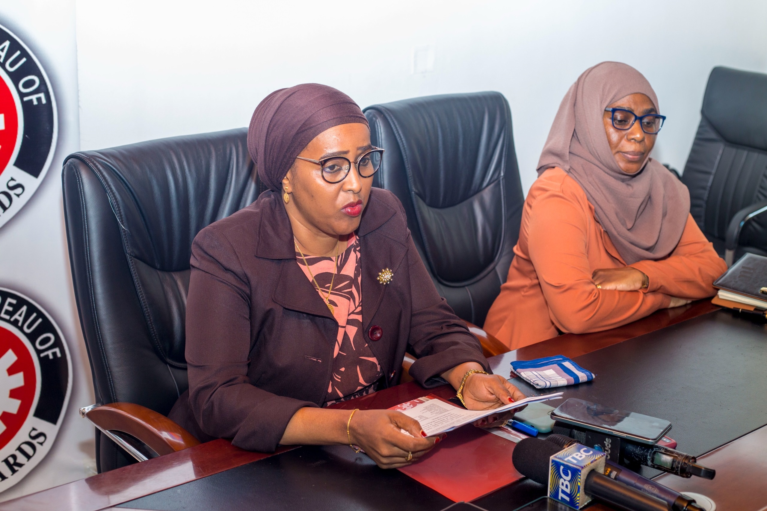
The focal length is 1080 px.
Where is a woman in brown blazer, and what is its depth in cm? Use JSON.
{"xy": [318, 298], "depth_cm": 183.1}
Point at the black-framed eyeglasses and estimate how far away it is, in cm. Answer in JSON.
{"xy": [344, 165], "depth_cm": 178.9}
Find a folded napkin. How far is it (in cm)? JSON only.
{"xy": [551, 372], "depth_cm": 182.3}
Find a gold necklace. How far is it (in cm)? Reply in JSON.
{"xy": [313, 275], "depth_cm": 187.8}
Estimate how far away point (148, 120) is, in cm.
236.6
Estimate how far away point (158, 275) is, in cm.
195.6
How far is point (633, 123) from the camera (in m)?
2.340
